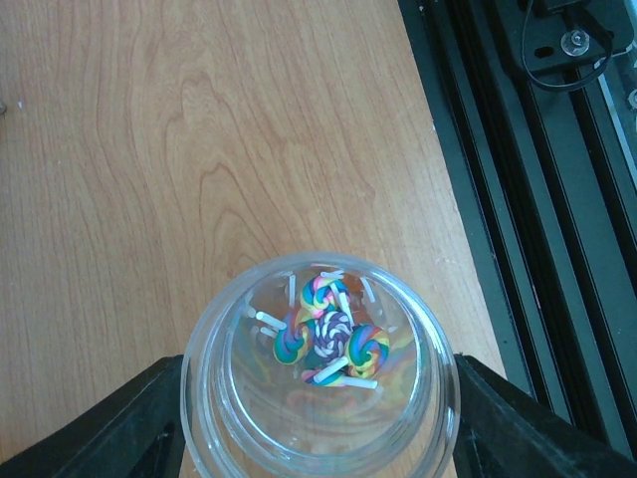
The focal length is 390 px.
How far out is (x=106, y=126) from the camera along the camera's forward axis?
0.806 ft

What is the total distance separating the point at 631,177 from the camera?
8.70 inches

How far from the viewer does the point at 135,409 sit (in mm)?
69

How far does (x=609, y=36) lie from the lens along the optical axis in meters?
0.223

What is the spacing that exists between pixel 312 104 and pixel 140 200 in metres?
0.121

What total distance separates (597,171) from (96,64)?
12.50 inches

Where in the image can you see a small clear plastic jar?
(318,428)

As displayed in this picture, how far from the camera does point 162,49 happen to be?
0.249m

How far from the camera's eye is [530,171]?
22.8 cm

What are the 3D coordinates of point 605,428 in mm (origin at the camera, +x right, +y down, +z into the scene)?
(160, 103, 212)

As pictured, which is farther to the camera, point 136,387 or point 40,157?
point 40,157

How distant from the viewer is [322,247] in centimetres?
23.0

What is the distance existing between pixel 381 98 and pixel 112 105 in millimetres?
170

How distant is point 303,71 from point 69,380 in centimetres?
23.6

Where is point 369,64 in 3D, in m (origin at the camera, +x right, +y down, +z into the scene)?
(0.034, -0.109, 0.240)

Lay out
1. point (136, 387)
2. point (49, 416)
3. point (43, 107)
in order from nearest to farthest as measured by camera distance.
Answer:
point (136, 387), point (49, 416), point (43, 107)

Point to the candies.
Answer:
[331, 334]

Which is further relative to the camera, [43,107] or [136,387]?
[43,107]

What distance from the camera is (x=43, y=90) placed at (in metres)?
0.251
